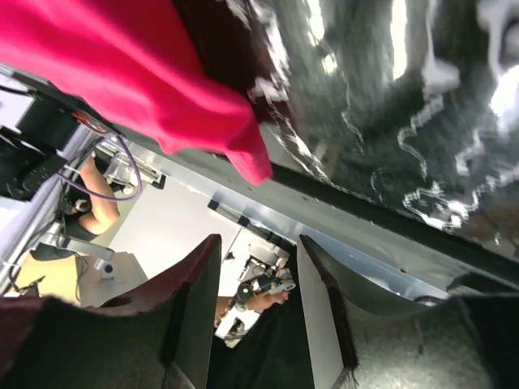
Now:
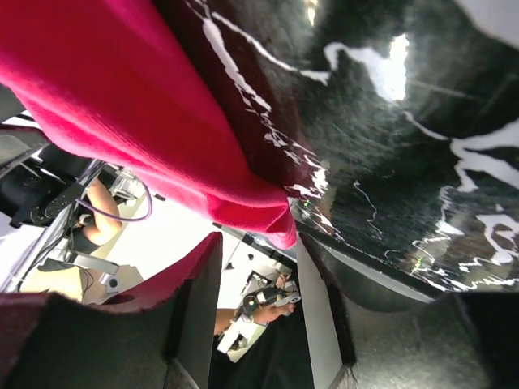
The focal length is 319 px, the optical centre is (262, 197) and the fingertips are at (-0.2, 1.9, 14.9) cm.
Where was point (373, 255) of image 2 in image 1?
[360, 194]
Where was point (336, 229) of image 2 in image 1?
[315, 159]
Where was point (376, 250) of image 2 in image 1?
[362, 180]
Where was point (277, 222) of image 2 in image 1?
[240, 137]
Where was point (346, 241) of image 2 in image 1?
[330, 179]
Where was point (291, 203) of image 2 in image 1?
[261, 126]
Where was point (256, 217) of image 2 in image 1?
[214, 127]
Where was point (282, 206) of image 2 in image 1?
[245, 113]
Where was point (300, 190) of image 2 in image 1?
[264, 93]
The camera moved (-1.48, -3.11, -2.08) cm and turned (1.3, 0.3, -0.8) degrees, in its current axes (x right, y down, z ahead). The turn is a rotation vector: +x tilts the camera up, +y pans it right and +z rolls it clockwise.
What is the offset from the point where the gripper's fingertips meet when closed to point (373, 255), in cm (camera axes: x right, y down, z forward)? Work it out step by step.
In image 1: (360, 194)
Lens distortion: small
Without the rotation = (360, 194) rotated by (-1.3, -0.3, 0.8) degrees = (358, 203)
Parallax in y = 203 - 255 = -52 px
Pixels from centre = 203 - 197 = 6 px
Depth = (focal length * move down - pixels from centre * move ahead) / parallax = (319 * (-3.11) - 6 * (-2.08)) / (-52) = (-992.09 - (-12.48)) / (-52) = -979.61 / (-52) = 18.8 cm
Right of the camera = (x - centre x) * depth / focal length = (373 - 262) * 18.8 / 319 = 6.5 cm
Down from the camera = (y - centre y) * depth / focal length = (255 - 197) * 18.8 / 319 = 3.4 cm
Offset = (right, down, depth) - fingertips = (6.5, 3.4, 18.8) - (-0.2, 1.9, 14.9) = (6.7, 1.5, 3.9) cm
Between the fingers? no
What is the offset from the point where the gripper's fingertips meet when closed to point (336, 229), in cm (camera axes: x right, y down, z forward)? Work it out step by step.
In image 1: (315, 159)
Lens distortion: small
Without the rotation = (315, 159) rotated by (-1.3, -0.3, 0.8) degrees = (314, 167)
Parallax in y = 167 - 229 = -62 px
Pixels from centre = 167 - 197 = -30 px
Depth = (focal length * move down - pixels from centre * move ahead) / parallax = (319 * (-3.11) - (-30) * (-2.08)) / (-62) = (-992.09 - 62.4) / (-62) = -1054.49 / (-62) = 17.0 cm
Right of the camera = (x - centre x) * depth / focal length = (336 - 262) * 17.0 / 319 = 3.9 cm
Down from the camera = (y - centre y) * depth / focal length = (229 - 197) * 17.0 / 319 = 1.7 cm
Offset = (right, down, depth) - fingertips = (3.9, 1.7, 17.0) - (-0.2, 1.9, 14.9) = (4.1, -0.2, 2.1) cm
Between the fingers? maybe
